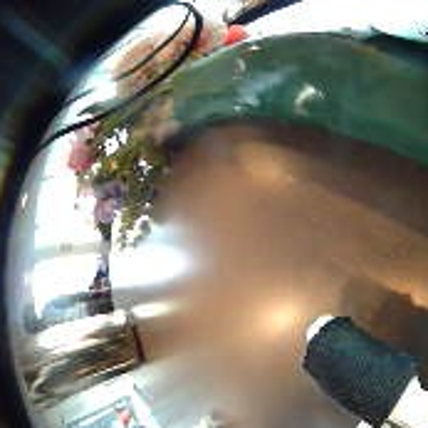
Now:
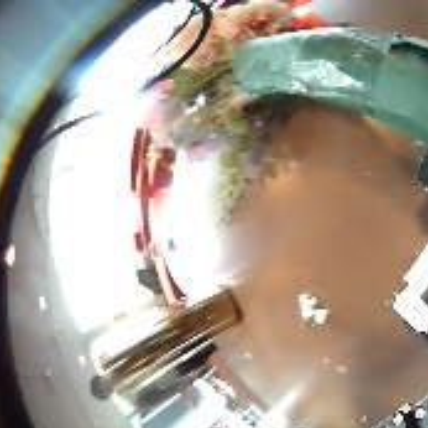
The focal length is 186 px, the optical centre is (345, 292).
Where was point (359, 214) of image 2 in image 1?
[298, 405]
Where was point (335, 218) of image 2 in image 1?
[256, 382]
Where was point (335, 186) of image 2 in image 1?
[268, 337]
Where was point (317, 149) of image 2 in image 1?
[259, 239]
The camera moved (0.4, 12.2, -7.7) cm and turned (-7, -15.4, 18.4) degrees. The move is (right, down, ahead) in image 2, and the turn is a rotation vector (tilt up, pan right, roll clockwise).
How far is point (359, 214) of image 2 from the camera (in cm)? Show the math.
Same point in image 1: (298, 405)
Lens distortion: too large to triangulate
Depth by eye: about 16.8 cm
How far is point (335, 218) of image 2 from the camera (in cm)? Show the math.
Same point in image 1: (256, 382)
Lens distortion: too large to triangulate
Depth by eye: about 18.2 cm
